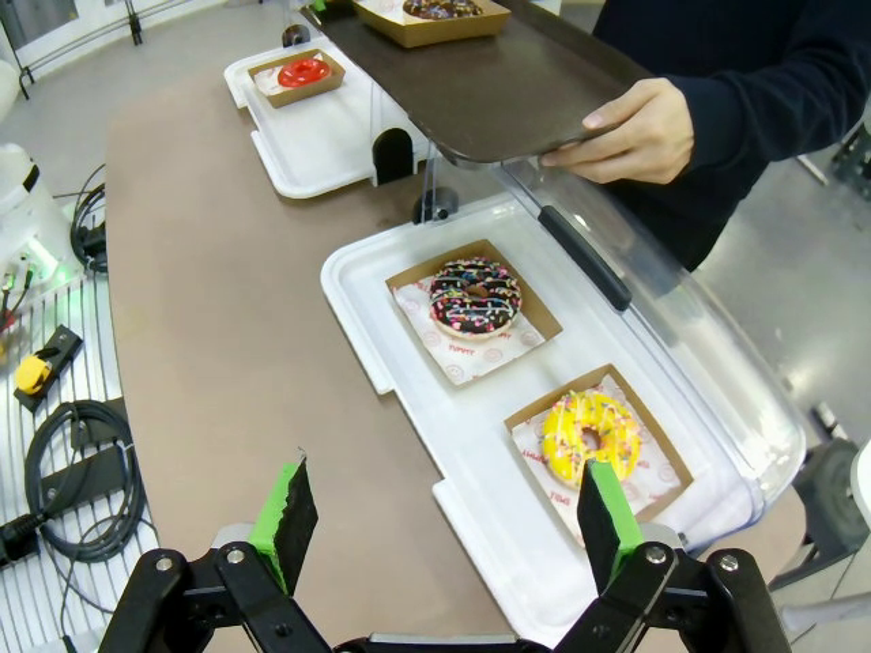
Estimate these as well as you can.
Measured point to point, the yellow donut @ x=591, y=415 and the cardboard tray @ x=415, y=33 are 16.4 inches apart.
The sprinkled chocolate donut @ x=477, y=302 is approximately 3.6 inches in width.
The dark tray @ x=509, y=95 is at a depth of 15.9 inches.
